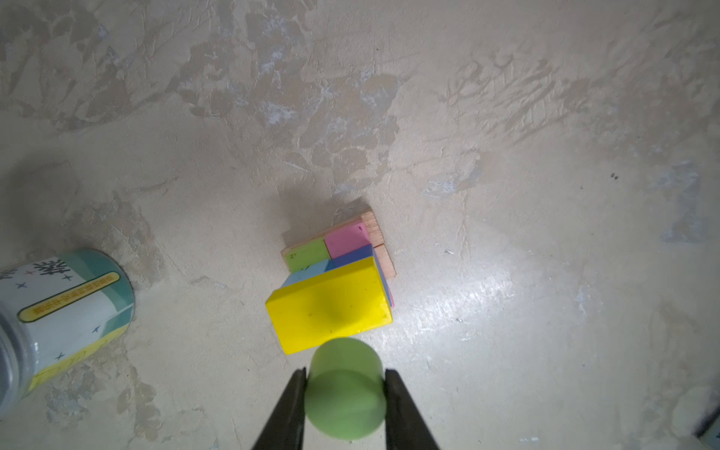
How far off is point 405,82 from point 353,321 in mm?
154

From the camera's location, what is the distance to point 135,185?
20.7 cm

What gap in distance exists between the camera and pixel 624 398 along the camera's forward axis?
20.0cm

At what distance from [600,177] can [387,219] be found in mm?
153

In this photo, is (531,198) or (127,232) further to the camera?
(127,232)

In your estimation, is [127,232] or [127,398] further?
[127,398]

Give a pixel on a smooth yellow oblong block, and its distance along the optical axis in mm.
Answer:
[329, 308], 128 mm

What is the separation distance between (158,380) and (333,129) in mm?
263

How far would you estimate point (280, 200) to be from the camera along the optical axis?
0.653 feet

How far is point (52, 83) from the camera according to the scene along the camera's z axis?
201 mm

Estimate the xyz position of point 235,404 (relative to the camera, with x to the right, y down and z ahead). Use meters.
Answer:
(-0.100, 0.159, 0.229)

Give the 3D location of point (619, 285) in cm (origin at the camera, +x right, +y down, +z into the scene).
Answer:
(20.5, 4.8, 18.8)

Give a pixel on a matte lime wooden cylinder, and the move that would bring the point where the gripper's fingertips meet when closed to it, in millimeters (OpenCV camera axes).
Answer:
[345, 398], offset (1, 6, -10)

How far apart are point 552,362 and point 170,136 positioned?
1.137ft

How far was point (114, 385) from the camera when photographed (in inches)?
9.35

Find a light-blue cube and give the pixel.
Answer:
(308,276)

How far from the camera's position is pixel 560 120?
175mm

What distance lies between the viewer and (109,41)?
0.630 ft

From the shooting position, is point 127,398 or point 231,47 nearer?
point 231,47

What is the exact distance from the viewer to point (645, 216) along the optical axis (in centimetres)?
18.0
